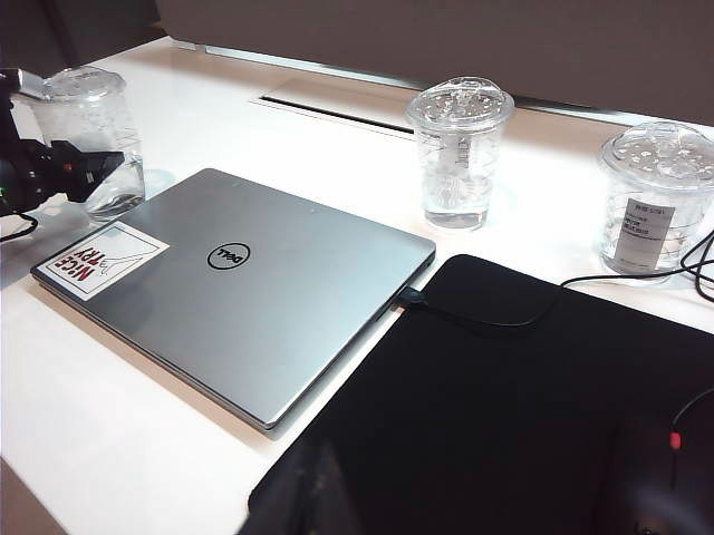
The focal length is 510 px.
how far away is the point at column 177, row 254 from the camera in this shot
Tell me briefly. Maybe 48.8 cm.
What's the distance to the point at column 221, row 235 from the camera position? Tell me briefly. Its depth is about 50.7 cm.
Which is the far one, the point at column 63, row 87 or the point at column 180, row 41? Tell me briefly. That would be the point at column 180, row 41.
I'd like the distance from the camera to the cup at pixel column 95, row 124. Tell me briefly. 51.2 cm from the camera.
